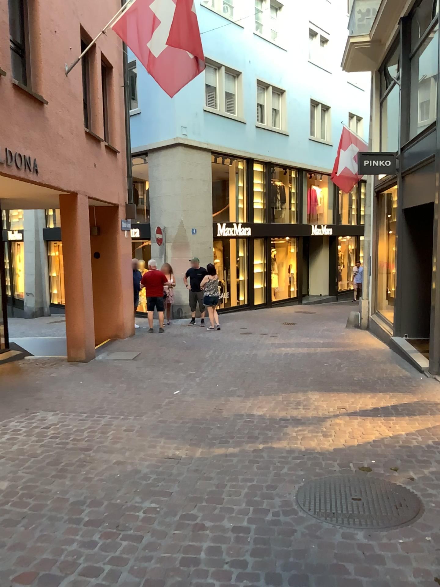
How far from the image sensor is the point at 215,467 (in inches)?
133

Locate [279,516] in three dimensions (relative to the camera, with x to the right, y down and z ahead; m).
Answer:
(0.33, 1.25, 2.68)

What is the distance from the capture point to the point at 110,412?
466cm

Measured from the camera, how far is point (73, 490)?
9.71 ft

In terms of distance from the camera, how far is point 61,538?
2.43 m

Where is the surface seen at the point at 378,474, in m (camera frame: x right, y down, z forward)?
(1.04, 1.22, 3.19)

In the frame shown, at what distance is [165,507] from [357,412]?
243cm

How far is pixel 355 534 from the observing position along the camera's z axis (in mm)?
2461

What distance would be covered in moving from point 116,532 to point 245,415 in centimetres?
228

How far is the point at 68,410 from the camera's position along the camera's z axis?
185 inches

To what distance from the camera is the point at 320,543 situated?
2.38 meters

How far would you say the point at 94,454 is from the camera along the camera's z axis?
358cm

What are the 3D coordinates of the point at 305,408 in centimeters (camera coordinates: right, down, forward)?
(84, 119, 482)

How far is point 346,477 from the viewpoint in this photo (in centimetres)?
318

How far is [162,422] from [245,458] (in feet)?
3.70
